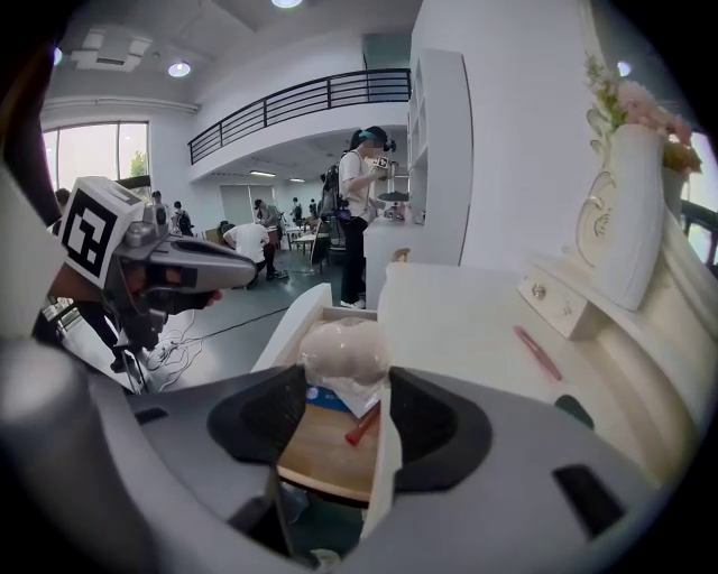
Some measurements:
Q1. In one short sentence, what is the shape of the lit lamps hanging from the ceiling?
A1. The lamps are round.

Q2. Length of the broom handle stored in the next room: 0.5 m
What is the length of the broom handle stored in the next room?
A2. 0.5 m

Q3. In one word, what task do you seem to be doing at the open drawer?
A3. Tidying

Q4. how much behind the point at (284, 415) is the point at (351, 407)
[millimetres] A rough figure will do.
A4. roughly 164 mm

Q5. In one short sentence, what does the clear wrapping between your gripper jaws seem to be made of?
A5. It seems to be made of thin, clear plastic.

